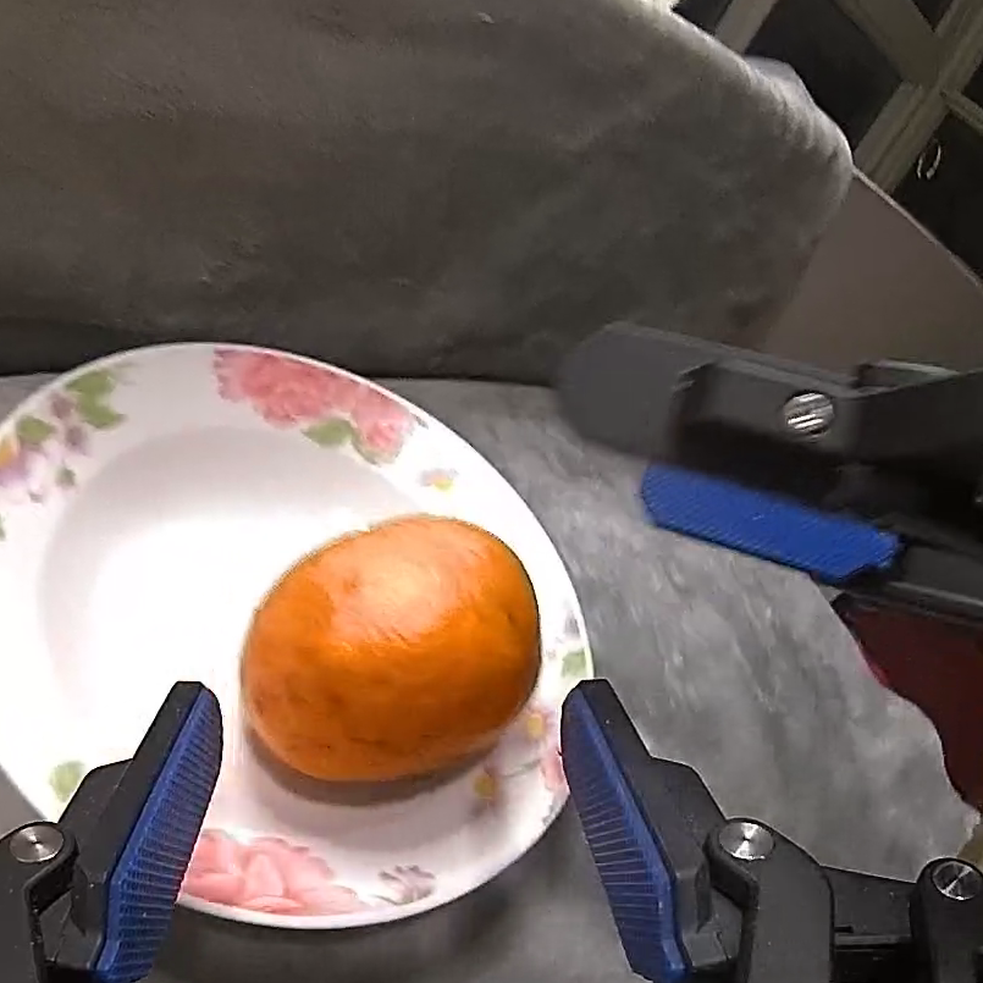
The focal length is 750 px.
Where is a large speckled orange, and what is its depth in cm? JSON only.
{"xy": [392, 652], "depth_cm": 14.3}
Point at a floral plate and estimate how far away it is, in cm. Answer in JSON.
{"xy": [120, 531], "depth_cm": 20.3}
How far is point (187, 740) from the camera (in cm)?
10.2
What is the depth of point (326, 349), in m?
0.296
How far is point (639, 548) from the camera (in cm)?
31.4
